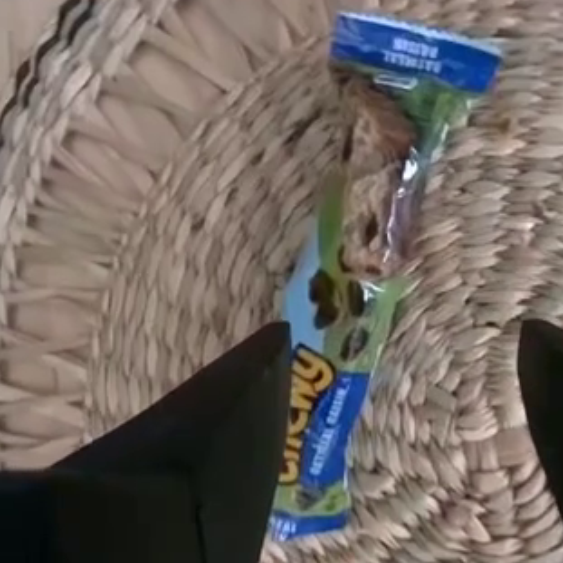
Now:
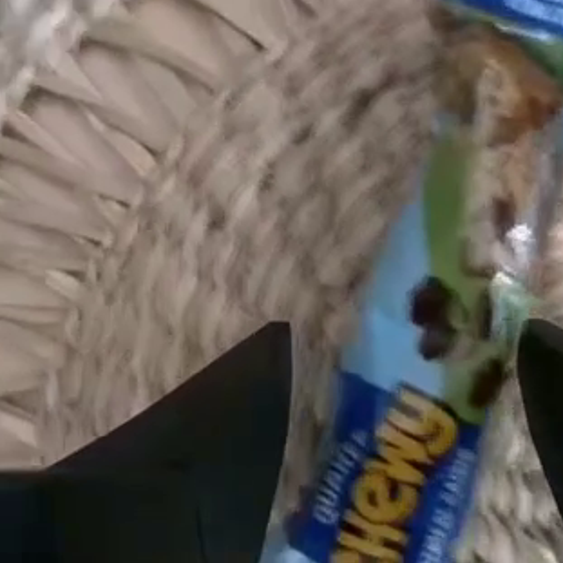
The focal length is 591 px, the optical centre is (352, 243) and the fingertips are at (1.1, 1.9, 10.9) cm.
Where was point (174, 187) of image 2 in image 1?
[167, 200]
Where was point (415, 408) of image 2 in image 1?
[306, 360]
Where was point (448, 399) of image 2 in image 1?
[327, 354]
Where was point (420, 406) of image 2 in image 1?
[310, 359]
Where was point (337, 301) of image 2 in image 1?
[281, 282]
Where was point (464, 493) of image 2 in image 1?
[340, 416]
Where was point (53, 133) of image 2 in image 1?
[84, 162]
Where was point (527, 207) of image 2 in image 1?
[386, 221]
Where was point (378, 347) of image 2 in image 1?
[291, 319]
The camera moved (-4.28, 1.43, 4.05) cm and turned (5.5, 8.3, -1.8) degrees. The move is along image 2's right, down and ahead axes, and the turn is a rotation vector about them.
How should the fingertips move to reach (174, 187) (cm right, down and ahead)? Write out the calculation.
In image 1: (167, 200)
Lens distortion: small
Corrected for the turn = (167, 200) rotated by (-5.5, -8.3, 1.8) degrees = (69, 249)
Shift in x = 69 - 174 = -105 px
Pixels from centre = 69 - 352 = -283 px
Depth = (focal length * move right - pixels from centre * move ahead) / shift = (591 * (-4.28) - (-283) * 4.05) / (-105) = (-2529.48 - (-1146.15)) / (-105) = -1383.33 / (-105) = 13.2 cm
Right of the camera = (x - centre x) * depth / focal length = (174 - 352) * 13.2 / 591 = -4.0 cm
Down from the camera = (y - centre y) * depth / focal length = (187 - 243) * 13.2 / 591 = -1.3 cm
Offset = (right, down, depth) - fingertips = (-4.0, -1.3, 13.2) - (1.1, 1.9, 10.9) = (-5.1, -3.2, 2.3) cm
If I closed now, would that point be between the fingertips? no
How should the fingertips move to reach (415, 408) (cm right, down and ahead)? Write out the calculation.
In image 1: (306, 360)
Lens distortion: small
Corrected for the turn = (306, 360) rotated by (-5.5, -8.3, 1.8) degrees = (211, 421)
Shift in x = 211 - 415 = -204 px
Pixels from centre = 211 - 352 = -141 px
Depth = (focal length * move right - pixels from centre * move ahead) / shift = (591 * (-4.28) - (-141) * 4.05) / (-204) = (-2529.48 - (-571.05)) / (-204) = -1958.43 / (-204) = 9.6 cm
Right of the camera = (x - centre x) * depth / focal length = (415 - 352) * 9.6 / 591 = 1.0 cm
Down from the camera = (y - centre y) * depth / focal length = (408 - 243) * 9.6 / 591 = 2.7 cm
Offset = (right, down, depth) - fingertips = (1.0, 2.7, 9.6) - (1.1, 1.9, 10.9) = (-0.1, 0.8, -1.3) cm
If I closed now, would that point be between the fingertips? yes
